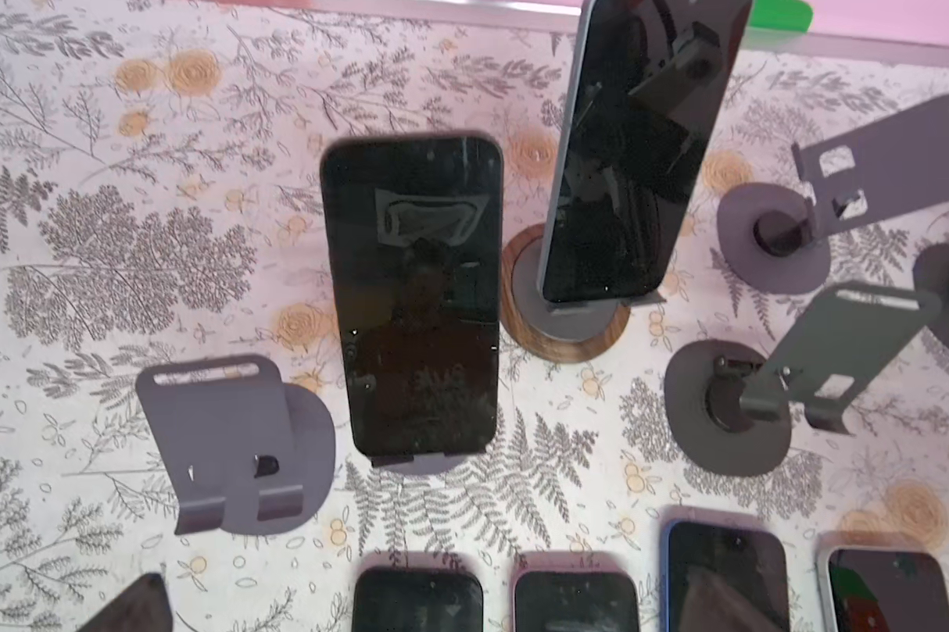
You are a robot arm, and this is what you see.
Prompt: distance between the propped phone @ (414, 297) and the phone stands @ (227, 430), in m?
Response: 0.101m

Prompt: How long is the propped phone in reality, in m?
Response: 0.147m

Prompt: Distance of the propped phone from the lens, in m?
Response: 0.225m

